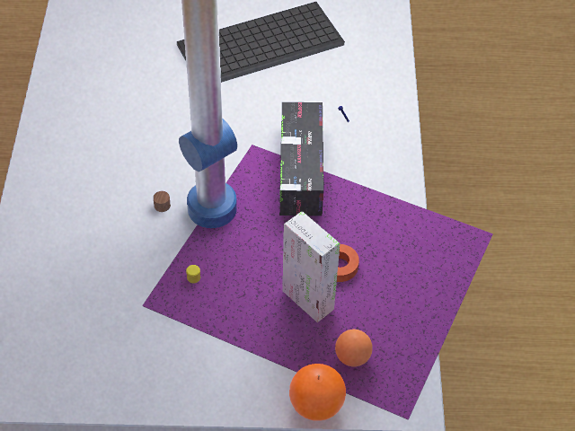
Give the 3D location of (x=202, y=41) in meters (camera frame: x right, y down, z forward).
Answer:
(-0.118, -0.242, 1.477)

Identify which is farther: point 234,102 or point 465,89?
point 465,89

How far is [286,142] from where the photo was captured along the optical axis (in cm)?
182.0

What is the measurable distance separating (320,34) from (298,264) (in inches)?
24.84

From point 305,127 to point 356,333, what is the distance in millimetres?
417

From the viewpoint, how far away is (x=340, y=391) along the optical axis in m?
1.532

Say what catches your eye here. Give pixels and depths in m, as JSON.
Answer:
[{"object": "ball", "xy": [353, 347], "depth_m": 1.585}]

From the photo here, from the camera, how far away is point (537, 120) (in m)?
2.913

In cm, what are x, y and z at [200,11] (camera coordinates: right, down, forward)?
(-11.7, -27.7, 143.4)

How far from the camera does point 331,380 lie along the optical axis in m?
1.529

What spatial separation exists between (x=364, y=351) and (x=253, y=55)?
2.306 ft

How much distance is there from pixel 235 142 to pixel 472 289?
107.4 cm

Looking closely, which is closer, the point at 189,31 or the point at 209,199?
the point at 189,31

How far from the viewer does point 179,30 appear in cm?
209.5

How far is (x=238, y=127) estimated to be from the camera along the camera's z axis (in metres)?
1.936

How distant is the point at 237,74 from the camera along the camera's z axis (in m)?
2.006

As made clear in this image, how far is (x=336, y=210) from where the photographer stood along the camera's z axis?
181.6cm

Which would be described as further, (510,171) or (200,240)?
(510,171)
